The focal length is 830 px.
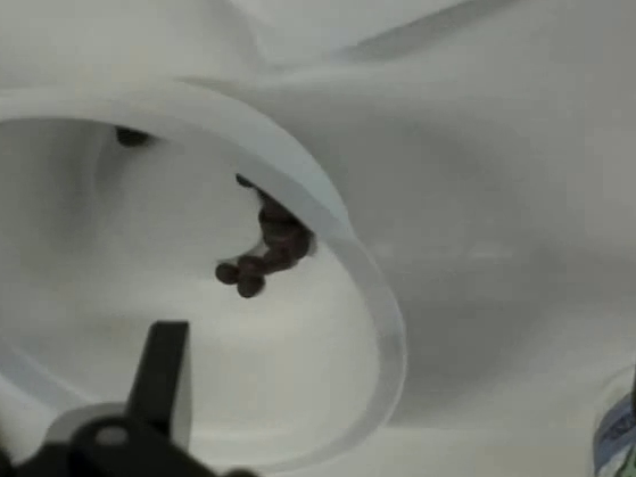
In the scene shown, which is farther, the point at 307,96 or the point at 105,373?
the point at 105,373

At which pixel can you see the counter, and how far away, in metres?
(611, 89), 0.217 metres

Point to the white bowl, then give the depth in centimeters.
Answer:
[120, 248], 28.9 centimeters

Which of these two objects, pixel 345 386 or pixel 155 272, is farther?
pixel 155 272

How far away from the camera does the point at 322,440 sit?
25.2cm

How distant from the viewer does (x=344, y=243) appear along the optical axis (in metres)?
0.198

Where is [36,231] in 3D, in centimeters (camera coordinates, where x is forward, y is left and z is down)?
(27.6, 9.5, -0.2)

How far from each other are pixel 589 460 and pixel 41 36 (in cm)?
21.9

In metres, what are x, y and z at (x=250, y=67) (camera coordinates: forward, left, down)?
(0.235, 0.019, -0.048)

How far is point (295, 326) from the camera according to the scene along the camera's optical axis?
11.26 inches

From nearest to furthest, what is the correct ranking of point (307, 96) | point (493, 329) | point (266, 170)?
point (266, 170), point (307, 96), point (493, 329)

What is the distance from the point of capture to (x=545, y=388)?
0.300m

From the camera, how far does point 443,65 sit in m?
0.222

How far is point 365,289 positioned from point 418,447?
0.156m

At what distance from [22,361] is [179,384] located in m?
0.173

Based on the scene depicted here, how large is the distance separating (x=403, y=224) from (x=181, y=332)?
0.417ft

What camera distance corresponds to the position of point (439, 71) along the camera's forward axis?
8.80 inches

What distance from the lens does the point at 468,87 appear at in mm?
225

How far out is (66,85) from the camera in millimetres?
255
